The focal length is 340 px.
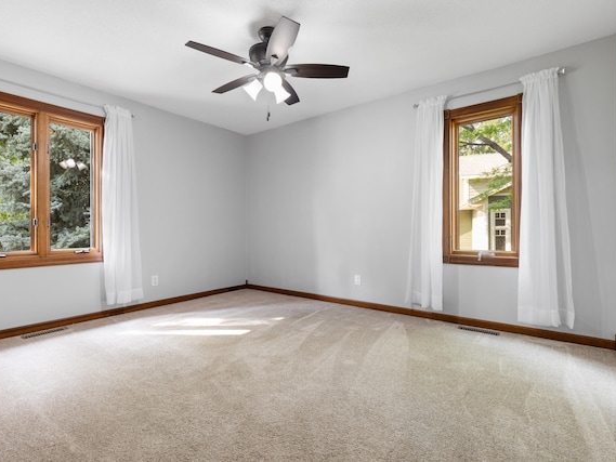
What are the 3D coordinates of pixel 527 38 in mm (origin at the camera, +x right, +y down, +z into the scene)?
(1916, -1683, 3059)

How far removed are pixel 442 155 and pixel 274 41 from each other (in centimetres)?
225

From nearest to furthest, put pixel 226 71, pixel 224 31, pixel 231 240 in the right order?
pixel 224 31, pixel 226 71, pixel 231 240

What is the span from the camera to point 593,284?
3113 mm

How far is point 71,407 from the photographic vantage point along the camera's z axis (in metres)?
1.99

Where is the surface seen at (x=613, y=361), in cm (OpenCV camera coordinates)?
(238, 102, 275)

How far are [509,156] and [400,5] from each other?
1.97 metres

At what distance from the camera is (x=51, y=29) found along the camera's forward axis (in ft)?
9.11

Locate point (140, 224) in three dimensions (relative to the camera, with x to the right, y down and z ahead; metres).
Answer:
(-2.18, -0.08, 4.39)

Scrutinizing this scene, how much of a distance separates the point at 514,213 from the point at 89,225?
4.71m

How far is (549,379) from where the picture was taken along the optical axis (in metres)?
2.46

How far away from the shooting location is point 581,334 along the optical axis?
316 cm

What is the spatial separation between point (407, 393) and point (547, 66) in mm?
3278

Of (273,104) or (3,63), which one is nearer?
(3,63)

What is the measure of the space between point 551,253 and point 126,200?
4549 mm

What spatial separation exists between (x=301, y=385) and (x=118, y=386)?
1.22 m

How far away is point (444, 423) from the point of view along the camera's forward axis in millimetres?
1885

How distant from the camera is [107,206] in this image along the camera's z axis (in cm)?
395

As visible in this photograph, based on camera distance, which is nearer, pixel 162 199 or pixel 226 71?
pixel 226 71

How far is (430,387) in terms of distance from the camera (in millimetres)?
2298

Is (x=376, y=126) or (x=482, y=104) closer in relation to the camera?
(x=482, y=104)

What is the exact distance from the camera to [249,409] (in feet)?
6.52

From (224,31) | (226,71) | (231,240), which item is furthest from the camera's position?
(231,240)
